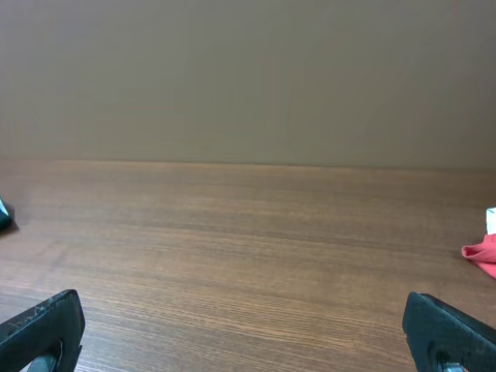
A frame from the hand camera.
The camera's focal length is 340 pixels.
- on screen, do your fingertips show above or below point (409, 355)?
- The fingertips appear above point (409, 355) in the image.
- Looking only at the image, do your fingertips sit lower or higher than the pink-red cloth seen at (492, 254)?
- In the image, the fingertips appear lower than the pink-red cloth seen at (492, 254).
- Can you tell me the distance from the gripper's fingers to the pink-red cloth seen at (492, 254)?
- Around 36.5 centimeters to the pink-red cloth seen at (492, 254).
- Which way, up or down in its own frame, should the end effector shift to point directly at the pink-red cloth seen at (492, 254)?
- For pointing at the pink-red cloth seen at (492, 254), the required vertical shift in the gripper's own frame is down.
